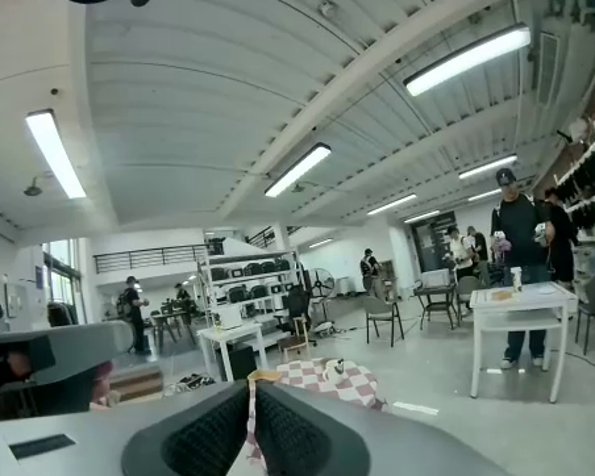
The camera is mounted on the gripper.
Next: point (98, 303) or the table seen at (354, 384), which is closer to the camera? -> the table seen at (354, 384)
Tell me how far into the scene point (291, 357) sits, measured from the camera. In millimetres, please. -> 2841 millimetres
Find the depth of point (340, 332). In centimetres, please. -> 381.7 centimetres
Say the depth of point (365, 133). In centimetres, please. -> 262.9 centimetres
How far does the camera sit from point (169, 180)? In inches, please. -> 93.2 inches
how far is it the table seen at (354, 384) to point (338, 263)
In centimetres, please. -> 522.5 centimetres
